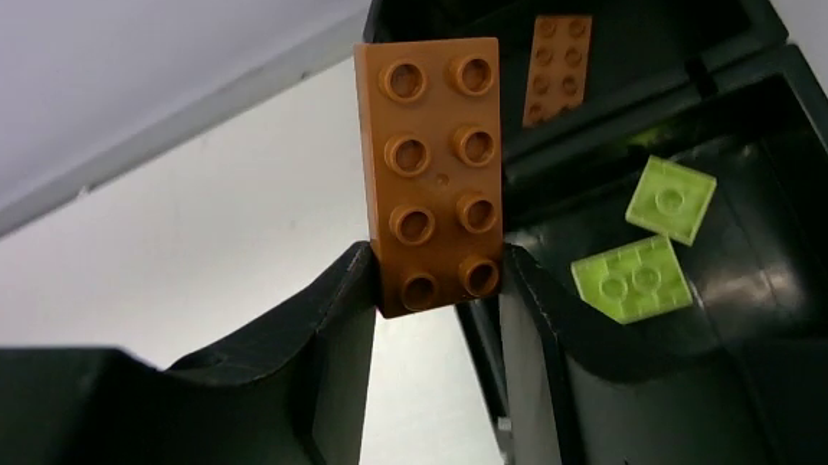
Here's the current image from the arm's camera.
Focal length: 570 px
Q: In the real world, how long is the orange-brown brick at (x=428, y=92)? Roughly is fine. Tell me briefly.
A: Around 6 cm long.
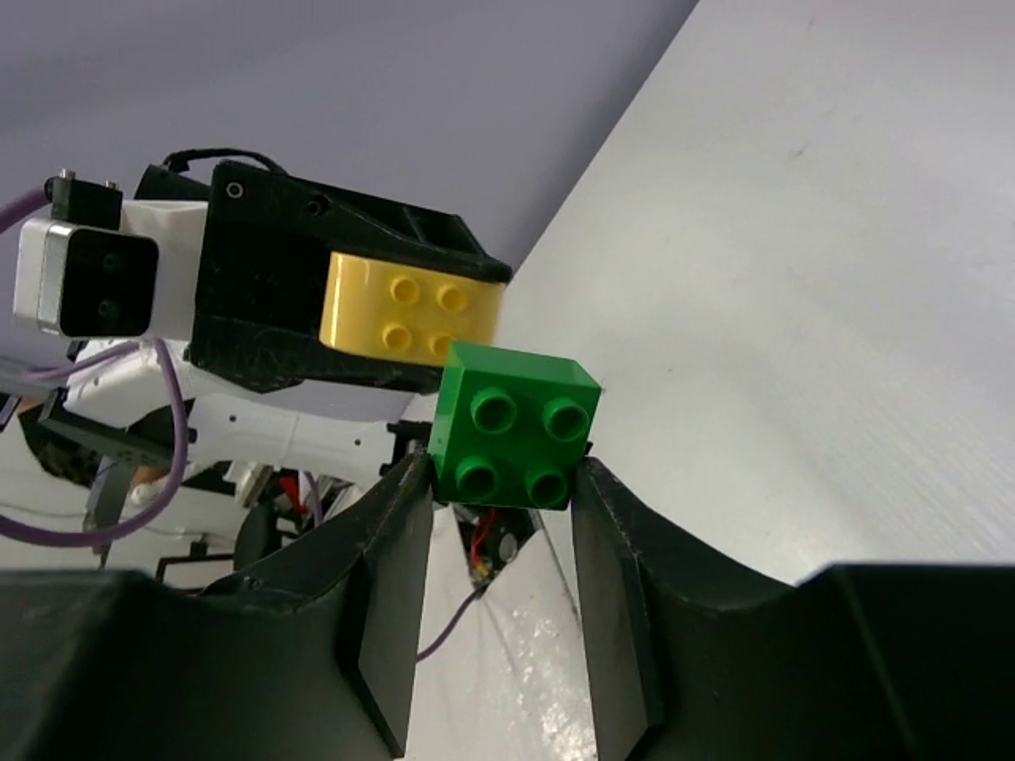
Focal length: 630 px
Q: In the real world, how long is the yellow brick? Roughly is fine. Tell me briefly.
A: Around 6 cm long.
